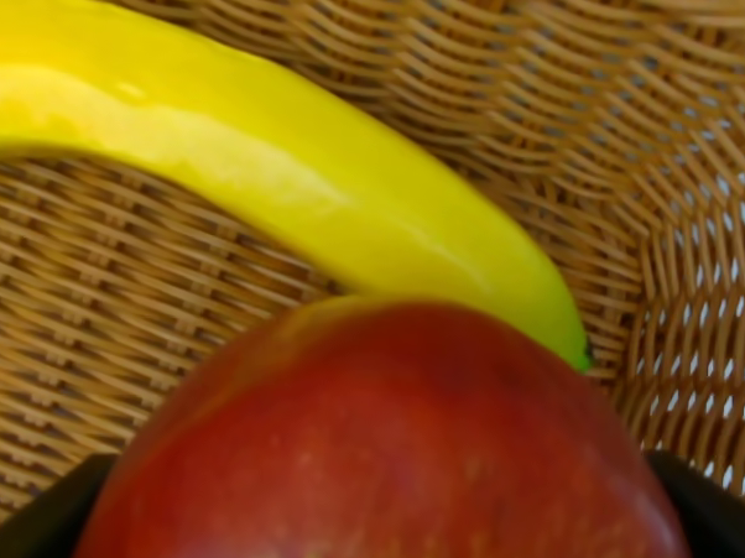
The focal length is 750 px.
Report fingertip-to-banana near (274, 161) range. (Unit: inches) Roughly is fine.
3 inches
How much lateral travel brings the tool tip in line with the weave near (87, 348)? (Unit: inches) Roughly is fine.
left 3 inches
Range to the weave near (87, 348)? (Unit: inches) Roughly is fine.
7 inches
